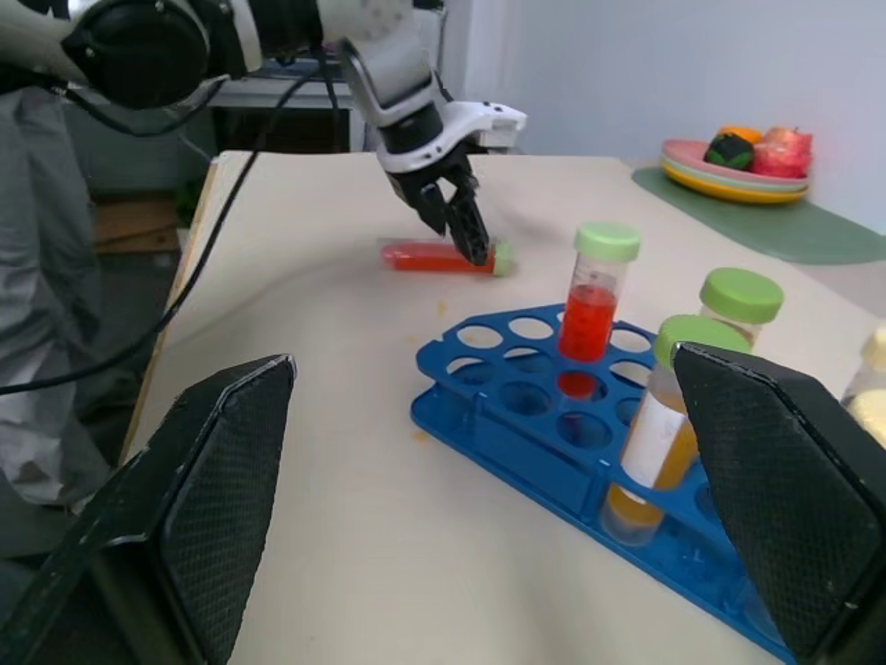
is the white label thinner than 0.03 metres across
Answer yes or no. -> yes
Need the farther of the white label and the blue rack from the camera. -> the blue rack
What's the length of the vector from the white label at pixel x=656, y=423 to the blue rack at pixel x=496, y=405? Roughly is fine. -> 0.09 metres
